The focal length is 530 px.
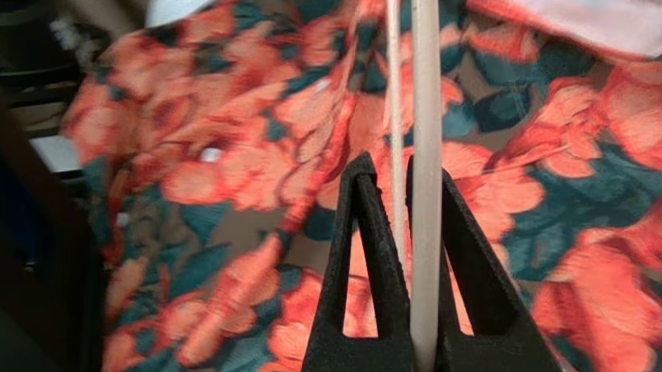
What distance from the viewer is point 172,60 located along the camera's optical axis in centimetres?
54.7

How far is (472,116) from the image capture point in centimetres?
34.1

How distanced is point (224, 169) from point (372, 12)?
7.05 inches

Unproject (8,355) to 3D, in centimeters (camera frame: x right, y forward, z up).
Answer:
(-22.6, 38.2, -11.9)

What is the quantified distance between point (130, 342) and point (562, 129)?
0.325 m

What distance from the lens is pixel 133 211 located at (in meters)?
0.458

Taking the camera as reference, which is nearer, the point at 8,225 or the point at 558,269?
the point at 558,269

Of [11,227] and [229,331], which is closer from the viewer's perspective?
[229,331]

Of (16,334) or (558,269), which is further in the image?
(16,334)

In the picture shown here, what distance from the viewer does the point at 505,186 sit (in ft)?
1.027

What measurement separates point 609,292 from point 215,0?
18.87 inches

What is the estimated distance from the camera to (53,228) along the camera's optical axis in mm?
448

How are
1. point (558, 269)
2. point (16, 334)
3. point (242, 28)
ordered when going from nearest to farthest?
1. point (558, 269)
2. point (16, 334)
3. point (242, 28)

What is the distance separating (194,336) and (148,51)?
34.0 centimetres

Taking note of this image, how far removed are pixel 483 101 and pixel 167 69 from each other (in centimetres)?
34.1

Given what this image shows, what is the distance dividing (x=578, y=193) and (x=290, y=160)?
0.208 meters

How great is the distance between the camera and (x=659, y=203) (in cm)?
26.9

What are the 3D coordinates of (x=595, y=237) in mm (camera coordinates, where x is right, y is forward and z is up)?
(139, 272, -27)

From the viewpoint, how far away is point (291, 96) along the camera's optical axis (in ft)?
1.437

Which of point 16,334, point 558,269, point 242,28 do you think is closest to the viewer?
point 558,269

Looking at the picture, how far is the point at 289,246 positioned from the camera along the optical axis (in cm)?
35.0

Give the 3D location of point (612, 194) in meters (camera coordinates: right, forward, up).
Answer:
(0.153, 0.282, -0.005)

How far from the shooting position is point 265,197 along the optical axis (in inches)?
15.97
